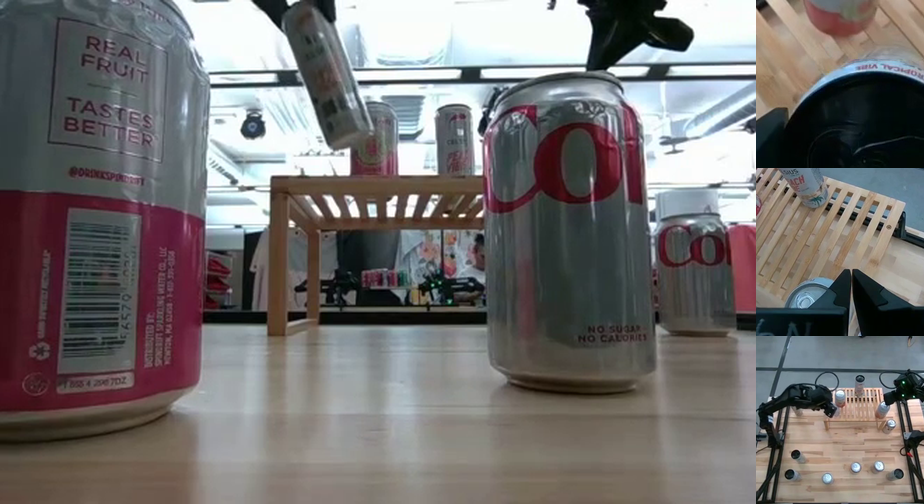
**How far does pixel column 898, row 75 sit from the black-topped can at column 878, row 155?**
2.2 cm.

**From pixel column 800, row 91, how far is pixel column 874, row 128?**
20.3 cm.

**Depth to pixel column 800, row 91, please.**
28.7 cm.

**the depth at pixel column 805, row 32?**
29.9 cm.

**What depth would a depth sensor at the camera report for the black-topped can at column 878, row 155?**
8.8 cm.

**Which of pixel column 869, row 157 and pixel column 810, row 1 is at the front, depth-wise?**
Pixel column 869, row 157.

